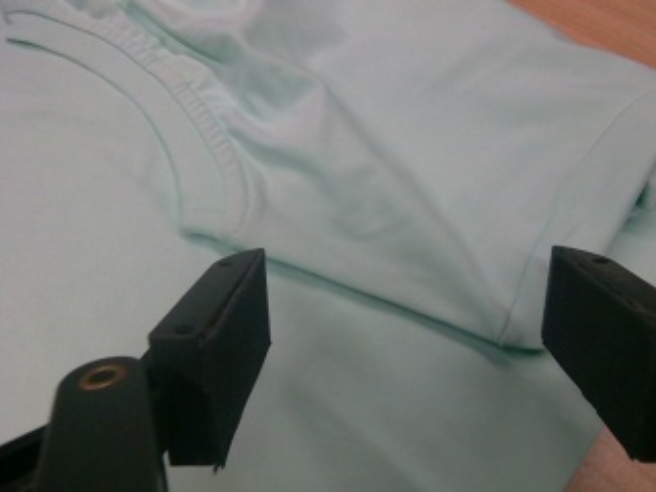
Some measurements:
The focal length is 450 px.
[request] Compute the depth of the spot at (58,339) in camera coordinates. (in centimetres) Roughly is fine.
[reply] The spot at (58,339) sits about 12 centimetres away.
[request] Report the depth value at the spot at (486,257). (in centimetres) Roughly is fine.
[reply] 11 centimetres or so.
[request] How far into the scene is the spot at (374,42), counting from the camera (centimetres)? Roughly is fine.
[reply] Somewhere near 17 centimetres.
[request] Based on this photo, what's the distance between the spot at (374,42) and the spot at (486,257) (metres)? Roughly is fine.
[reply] It's about 0.10 metres.
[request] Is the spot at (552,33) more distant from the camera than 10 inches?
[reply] Nope
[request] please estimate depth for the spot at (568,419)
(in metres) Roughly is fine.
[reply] The camera is 0.11 metres from the spot at (568,419).
